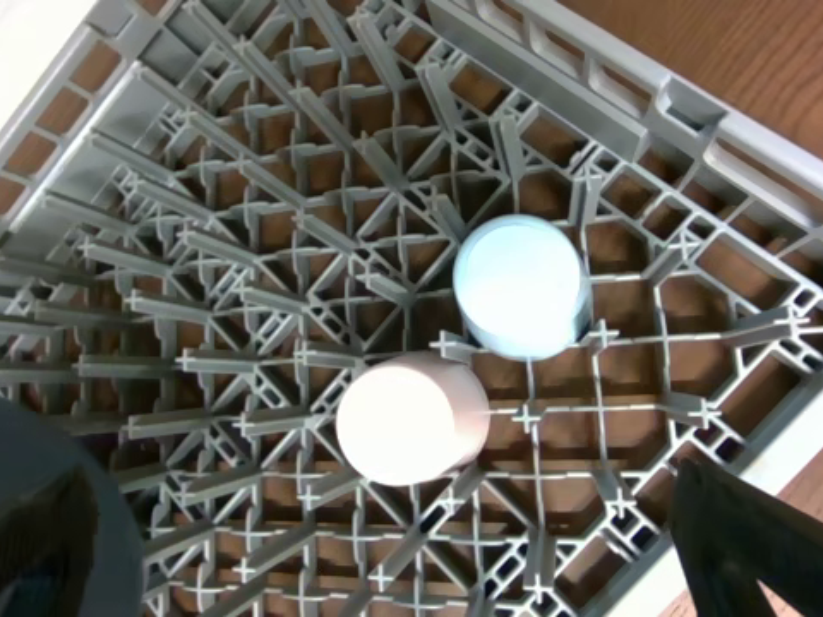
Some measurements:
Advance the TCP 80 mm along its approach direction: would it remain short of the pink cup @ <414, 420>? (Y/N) Y
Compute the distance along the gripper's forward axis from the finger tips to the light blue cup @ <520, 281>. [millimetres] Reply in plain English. 163 mm or so.
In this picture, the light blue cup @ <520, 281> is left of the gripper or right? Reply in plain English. From what I can see, right.
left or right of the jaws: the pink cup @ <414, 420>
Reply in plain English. Right, I think.
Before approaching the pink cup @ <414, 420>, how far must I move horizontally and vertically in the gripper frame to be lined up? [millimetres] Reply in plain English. Aligning the claw with the pink cup @ <414, 420> in gripper coordinates takes 12 mm to the right and 87 mm down.
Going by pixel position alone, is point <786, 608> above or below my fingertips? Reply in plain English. Point <786, 608> appears below the fingertips in the 2D image.
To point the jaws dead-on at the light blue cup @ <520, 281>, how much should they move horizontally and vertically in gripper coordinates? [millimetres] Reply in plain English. You'd move 59 mm to the right and 24 mm down.
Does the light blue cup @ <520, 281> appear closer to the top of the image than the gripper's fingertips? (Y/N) Y.
